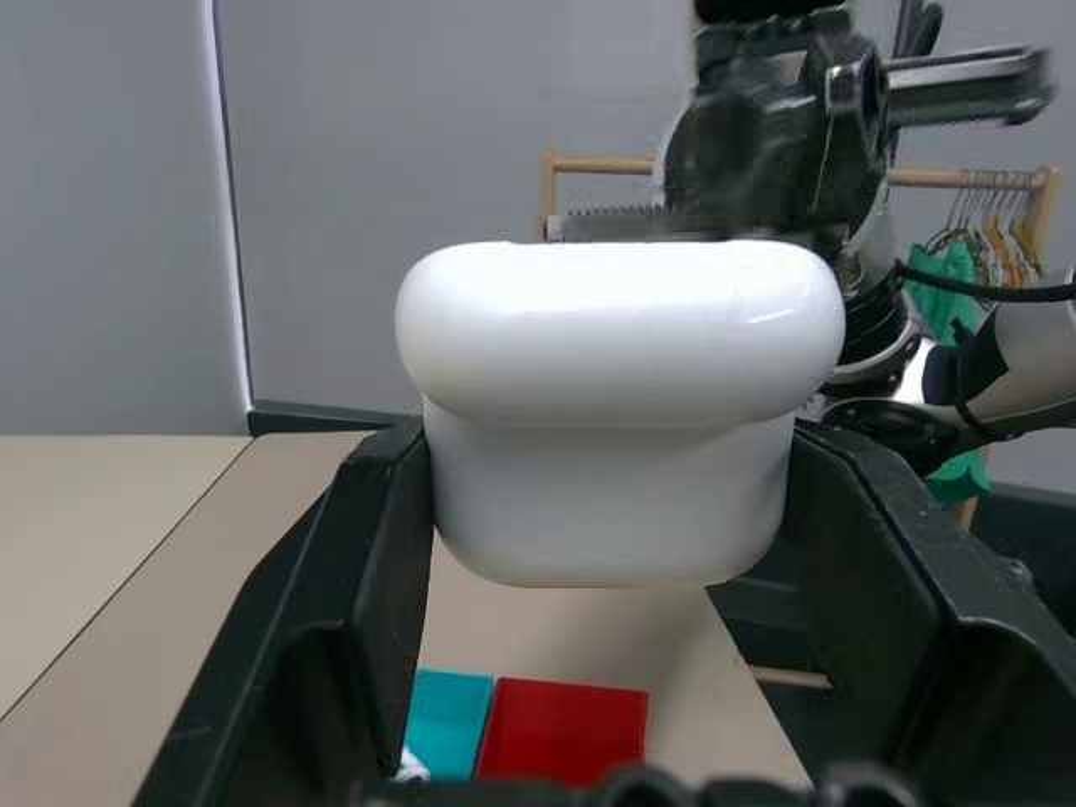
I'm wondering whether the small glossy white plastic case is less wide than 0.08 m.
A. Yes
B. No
A
